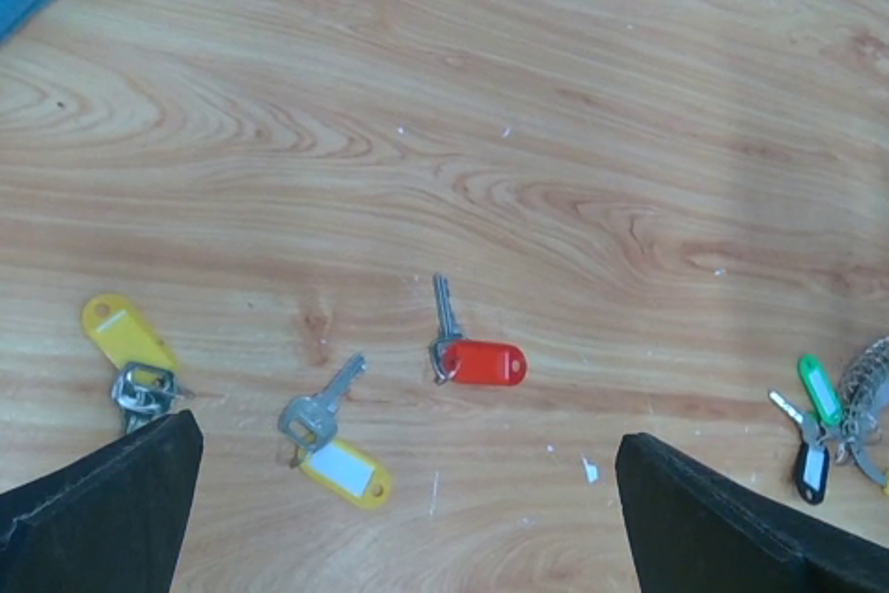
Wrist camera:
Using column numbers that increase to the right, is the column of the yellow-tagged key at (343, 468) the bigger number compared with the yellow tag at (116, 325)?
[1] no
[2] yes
2
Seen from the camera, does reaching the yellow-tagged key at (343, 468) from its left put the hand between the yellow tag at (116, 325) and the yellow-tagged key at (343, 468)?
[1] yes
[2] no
1
